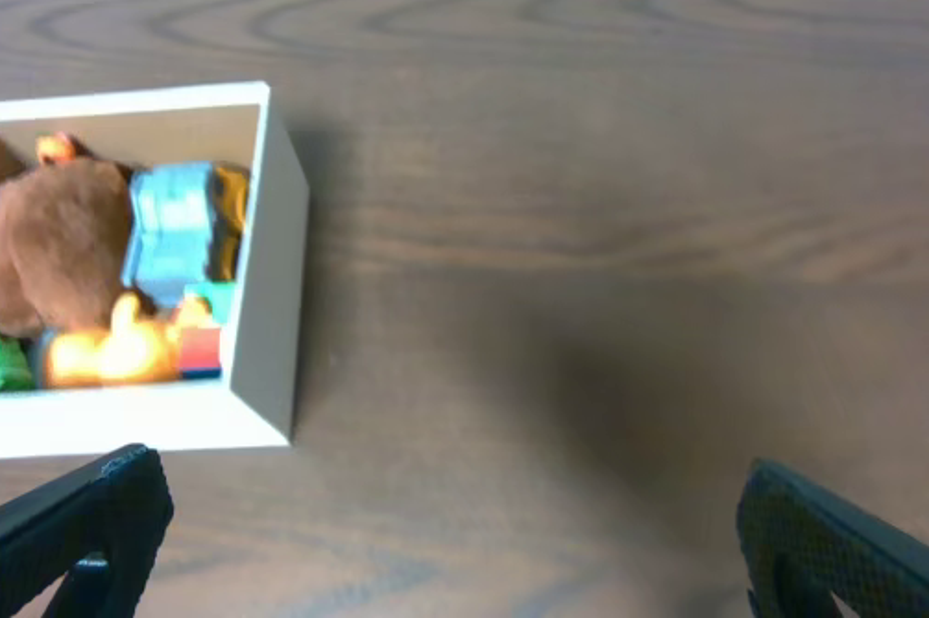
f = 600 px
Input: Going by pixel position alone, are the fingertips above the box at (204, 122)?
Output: no
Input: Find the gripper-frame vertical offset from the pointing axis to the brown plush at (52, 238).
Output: 4 centimetres down
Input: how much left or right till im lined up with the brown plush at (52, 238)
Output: 21 centimetres to the left
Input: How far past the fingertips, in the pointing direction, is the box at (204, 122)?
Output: 29 centimetres
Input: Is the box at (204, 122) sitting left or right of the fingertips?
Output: left
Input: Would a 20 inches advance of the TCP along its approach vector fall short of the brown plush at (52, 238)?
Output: no
